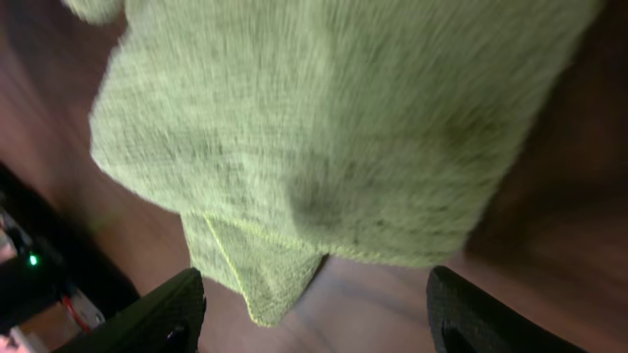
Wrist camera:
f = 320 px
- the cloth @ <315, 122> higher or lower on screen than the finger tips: higher
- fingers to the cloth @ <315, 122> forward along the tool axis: 0.029 m
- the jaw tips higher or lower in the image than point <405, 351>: higher
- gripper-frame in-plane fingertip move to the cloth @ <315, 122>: 0.001 m to the right, then 0.044 m up
